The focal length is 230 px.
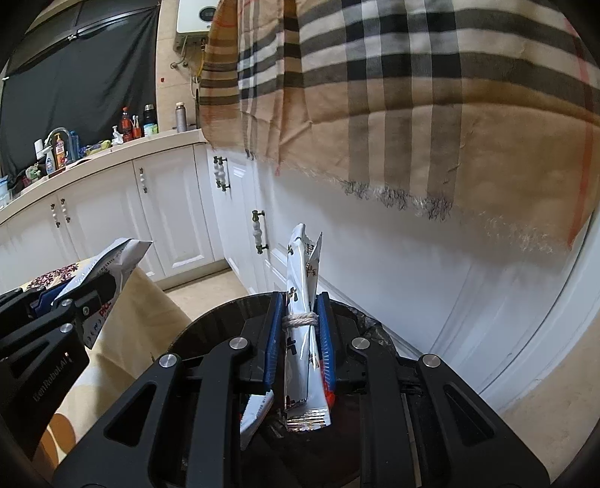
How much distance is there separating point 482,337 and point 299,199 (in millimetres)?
353

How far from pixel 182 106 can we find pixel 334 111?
56.00 inches

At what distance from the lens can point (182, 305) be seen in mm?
1063

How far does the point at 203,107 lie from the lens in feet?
1.28

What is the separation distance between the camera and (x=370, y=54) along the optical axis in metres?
0.14

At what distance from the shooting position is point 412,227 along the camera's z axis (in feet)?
0.75

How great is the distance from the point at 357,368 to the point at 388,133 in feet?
0.56

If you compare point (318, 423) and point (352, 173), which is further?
point (352, 173)

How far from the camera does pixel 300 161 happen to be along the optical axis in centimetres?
25.6

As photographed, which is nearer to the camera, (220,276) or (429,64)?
(429,64)

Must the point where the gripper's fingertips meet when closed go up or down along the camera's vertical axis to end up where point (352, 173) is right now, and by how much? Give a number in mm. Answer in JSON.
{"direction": "up", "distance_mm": 102}

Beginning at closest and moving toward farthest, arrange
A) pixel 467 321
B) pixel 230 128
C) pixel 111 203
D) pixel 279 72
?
pixel 467 321 → pixel 279 72 → pixel 230 128 → pixel 111 203

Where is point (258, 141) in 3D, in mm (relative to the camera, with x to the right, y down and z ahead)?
(-68, -158, 336)

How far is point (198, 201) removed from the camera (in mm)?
1043

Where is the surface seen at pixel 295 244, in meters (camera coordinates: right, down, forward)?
(-0.003, 0.002, 0.138)

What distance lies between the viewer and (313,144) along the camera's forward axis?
237 millimetres

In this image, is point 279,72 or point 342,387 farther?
point 279,72

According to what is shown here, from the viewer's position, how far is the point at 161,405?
1.68 inches

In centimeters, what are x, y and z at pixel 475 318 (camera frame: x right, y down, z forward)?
(18.2, 8.0, 18.1)

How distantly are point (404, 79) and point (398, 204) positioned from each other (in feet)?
0.35

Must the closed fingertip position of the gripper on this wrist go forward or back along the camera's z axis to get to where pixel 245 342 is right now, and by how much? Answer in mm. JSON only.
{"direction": "back", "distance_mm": 52}

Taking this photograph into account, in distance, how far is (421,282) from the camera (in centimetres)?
23.6

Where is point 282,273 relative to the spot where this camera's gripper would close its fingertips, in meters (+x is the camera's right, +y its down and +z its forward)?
(-0.048, 0.041, 0.444)

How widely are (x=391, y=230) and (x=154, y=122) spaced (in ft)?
5.37

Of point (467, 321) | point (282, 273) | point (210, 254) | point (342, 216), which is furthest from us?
point (210, 254)

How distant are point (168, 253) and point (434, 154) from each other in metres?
1.22

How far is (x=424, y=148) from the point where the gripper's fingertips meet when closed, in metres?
0.14
